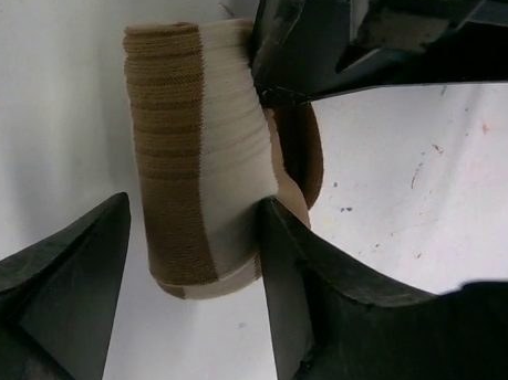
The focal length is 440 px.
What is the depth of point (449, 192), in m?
0.217
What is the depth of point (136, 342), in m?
0.194
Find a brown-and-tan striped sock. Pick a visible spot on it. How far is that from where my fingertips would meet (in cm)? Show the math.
Where the fingertips would meet: at (192, 205), depth ≈ 14.9 cm
Brown-and-tan striped sock: at (207, 143), depth ≈ 12.1 cm
Ahead = object depth - fingertip depth = 12.1 - 14.9 = -2.8 cm
Right of the fingertips ≈ 0.5 cm
Down from the fingertips ≈ -2.1 cm
Total distance = √(ahead² + right² + down²) = √((-2.8)² + 0.5² + (-2.1)²) = 3.5 cm
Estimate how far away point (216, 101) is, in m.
0.119
